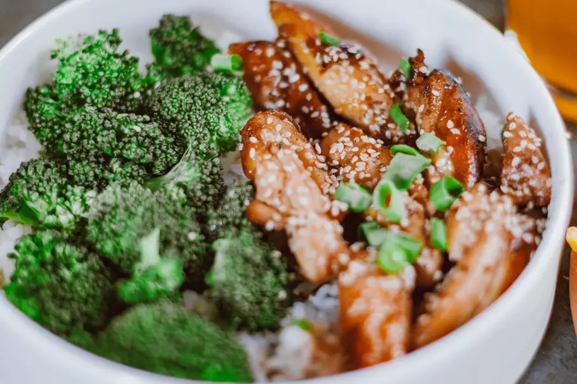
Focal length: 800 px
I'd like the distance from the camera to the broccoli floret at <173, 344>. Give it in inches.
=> ~8.5 in
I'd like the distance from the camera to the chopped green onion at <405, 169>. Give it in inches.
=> ~10.0 in
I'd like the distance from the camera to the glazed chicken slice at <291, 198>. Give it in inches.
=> ~9.6 in
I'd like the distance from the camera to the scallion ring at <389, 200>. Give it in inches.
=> ~9.6 in
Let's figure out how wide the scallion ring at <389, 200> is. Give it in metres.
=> ~0.009 m
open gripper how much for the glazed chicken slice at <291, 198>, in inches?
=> ~0.9 in
